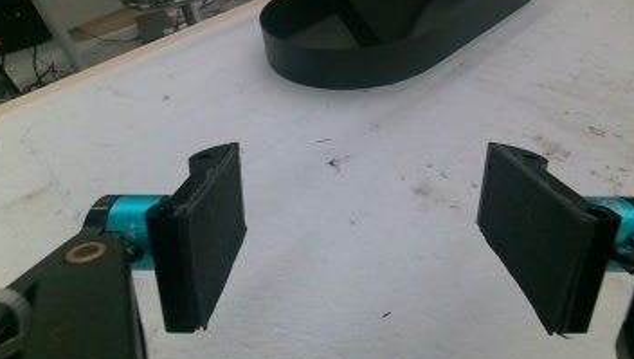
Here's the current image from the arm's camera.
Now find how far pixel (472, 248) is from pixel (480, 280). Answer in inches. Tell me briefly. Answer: The 3D distance between pixel (480, 280) and pixel (472, 248) comes to 0.6 inches.
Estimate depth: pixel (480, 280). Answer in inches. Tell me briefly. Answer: The camera depth at pixel (480, 280) is 6.2 inches.
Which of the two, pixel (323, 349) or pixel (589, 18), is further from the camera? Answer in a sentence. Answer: In terms of distance to the camera, between pixel (323, 349) and pixel (589, 18) the larger belongs to pixel (589, 18).
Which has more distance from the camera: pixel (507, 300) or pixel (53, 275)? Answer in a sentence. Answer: Given pixel (53, 275) and pixel (507, 300), the farther one from the lens is pixel (507, 300).
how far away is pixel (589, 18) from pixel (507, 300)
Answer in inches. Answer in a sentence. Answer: The segment joining pixel (507, 300) and pixel (589, 18) has a length of 11.0 inches.
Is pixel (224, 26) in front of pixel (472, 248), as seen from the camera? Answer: no
